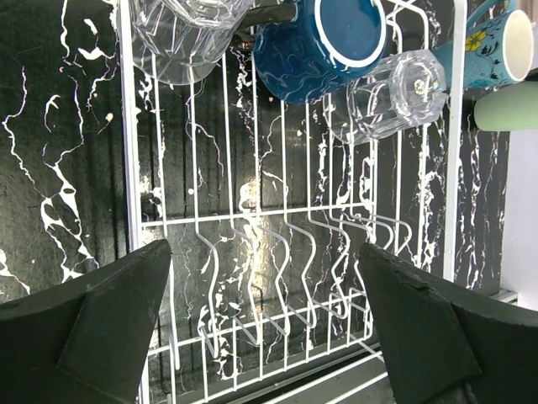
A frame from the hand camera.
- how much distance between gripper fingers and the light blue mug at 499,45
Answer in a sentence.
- The straight-line distance between the gripper tips and the light blue mug at 499,45 is 405 mm.
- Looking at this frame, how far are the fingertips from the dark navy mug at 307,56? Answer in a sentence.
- The distance separating the dark navy mug at 307,56 from the fingertips is 168 mm.
